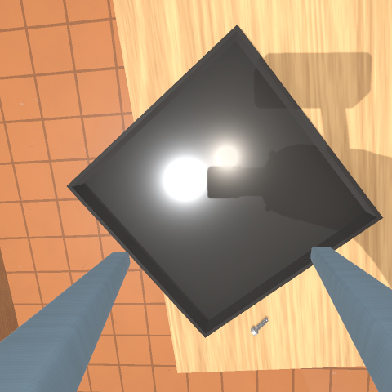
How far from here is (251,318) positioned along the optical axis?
0.819 feet

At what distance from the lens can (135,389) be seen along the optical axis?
0.947 feet

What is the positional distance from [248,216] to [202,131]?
0.287 feet

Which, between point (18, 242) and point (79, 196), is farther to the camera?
point (18, 242)

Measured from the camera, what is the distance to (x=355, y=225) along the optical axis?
206 millimetres

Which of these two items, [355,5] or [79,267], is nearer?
[355,5]

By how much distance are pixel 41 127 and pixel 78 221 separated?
9.5 centimetres

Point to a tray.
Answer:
[224, 188]

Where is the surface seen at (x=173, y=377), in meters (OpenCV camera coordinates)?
(-0.025, 0.204, 0.279)

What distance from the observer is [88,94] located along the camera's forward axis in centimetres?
22.9

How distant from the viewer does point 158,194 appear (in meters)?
0.233

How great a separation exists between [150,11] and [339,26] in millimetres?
153

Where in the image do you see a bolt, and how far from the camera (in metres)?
[258,327], 0.245 metres

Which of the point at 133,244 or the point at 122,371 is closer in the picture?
the point at 133,244

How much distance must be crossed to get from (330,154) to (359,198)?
4.7 cm

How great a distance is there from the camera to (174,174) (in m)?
0.228

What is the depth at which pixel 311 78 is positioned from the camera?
0.655ft

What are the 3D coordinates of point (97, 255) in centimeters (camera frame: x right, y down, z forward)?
(-10.1, 6.1, 26.0)

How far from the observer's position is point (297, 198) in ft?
0.712
